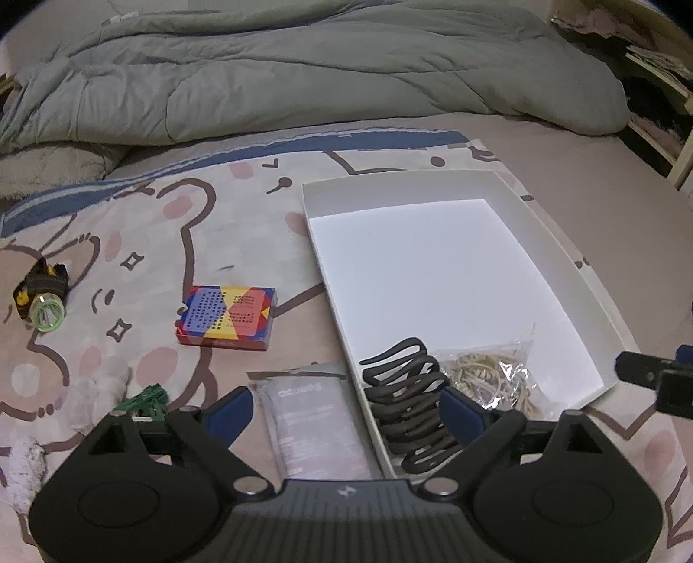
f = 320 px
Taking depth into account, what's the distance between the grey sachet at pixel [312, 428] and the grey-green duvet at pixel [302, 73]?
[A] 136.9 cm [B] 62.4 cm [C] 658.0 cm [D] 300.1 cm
[B] 62.4 cm
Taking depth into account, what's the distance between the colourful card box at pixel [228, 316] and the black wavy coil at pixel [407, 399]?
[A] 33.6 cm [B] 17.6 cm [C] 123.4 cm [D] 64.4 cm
[B] 17.6 cm
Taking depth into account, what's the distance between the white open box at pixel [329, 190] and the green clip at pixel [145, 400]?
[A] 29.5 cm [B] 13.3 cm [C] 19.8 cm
[A] 29.5 cm
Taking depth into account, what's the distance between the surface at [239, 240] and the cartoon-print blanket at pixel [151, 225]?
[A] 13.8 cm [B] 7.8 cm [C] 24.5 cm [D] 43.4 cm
[A] 13.8 cm
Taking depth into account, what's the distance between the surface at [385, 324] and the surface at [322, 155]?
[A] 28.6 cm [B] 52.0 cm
[A] 28.6 cm
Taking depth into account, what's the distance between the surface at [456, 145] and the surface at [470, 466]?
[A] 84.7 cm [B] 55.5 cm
[B] 55.5 cm
